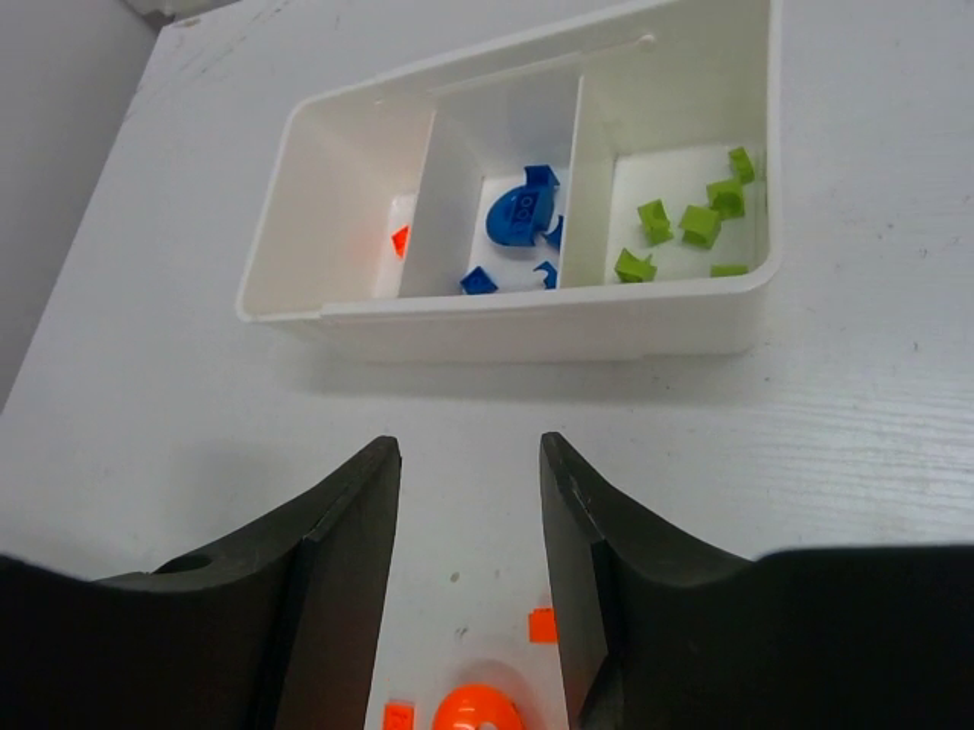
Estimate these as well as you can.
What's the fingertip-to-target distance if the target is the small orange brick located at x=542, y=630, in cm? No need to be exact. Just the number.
16
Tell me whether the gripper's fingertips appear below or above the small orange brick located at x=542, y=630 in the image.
above
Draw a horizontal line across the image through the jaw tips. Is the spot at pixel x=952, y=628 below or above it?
below
